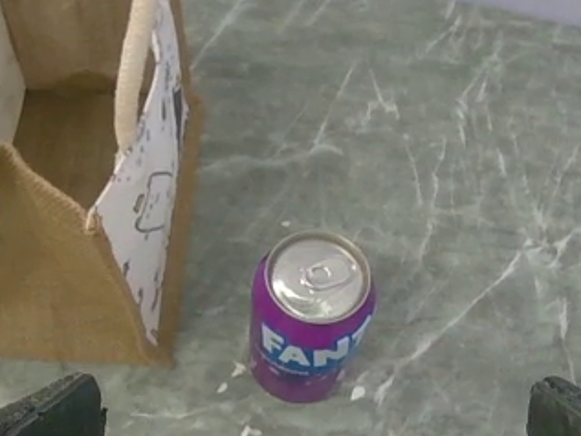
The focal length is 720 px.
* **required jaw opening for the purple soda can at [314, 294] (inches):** 2.4
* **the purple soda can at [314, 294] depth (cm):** 36.5
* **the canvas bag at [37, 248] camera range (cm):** 37.9
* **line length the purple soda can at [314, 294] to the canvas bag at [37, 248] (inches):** 5.9
